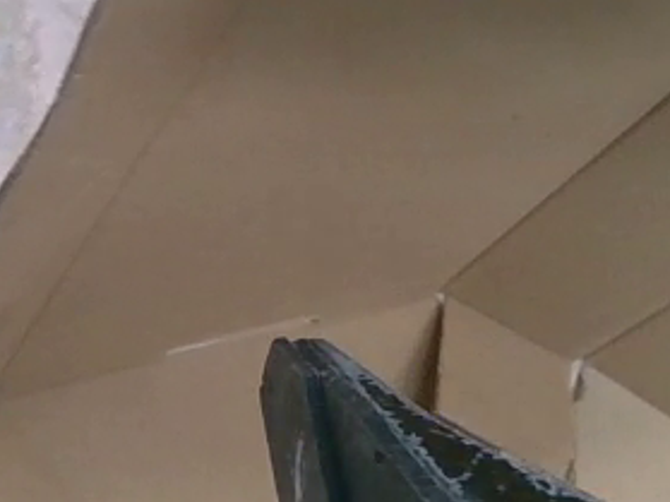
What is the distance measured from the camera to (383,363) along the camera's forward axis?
0.37 m

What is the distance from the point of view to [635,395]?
0.41m

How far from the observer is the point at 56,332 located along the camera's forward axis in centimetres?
26.2

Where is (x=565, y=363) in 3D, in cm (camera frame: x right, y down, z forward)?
(8.1, 4.0, 40.6)

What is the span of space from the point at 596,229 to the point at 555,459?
0.258 feet

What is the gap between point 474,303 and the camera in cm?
39.8

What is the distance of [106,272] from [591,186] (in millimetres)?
172

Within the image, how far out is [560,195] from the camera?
1.160ft

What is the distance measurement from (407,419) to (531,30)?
14.1 centimetres

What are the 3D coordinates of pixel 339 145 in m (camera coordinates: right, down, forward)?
(0.000, -0.025, 0.247)

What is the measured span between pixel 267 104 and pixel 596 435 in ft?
0.80

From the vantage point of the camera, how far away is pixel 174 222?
238 mm

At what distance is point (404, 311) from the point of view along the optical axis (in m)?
0.39

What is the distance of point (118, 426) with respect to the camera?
0.30 metres

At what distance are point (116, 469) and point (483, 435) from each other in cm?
12.8

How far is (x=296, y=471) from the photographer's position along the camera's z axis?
0.471 feet

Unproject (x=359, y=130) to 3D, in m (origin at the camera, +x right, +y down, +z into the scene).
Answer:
(0.004, -0.028, 0.245)
